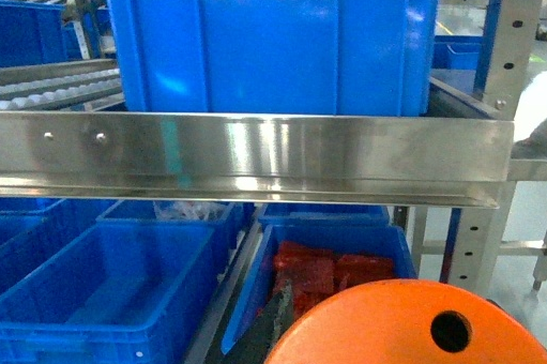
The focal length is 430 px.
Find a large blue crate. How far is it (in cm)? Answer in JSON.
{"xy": [315, 27], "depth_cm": 41.1}
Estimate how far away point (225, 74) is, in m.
0.433
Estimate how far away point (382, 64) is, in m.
0.426
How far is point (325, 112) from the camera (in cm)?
44.7
